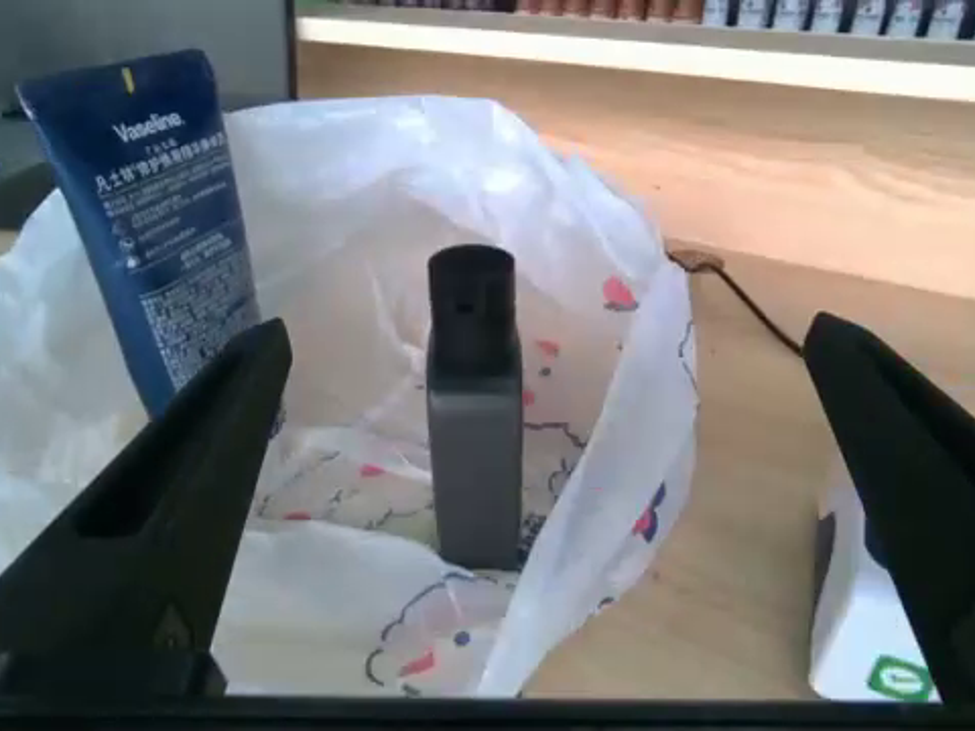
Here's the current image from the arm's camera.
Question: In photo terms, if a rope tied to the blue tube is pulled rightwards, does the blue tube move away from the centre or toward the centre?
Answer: toward the centre

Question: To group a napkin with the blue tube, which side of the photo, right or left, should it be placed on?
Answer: left

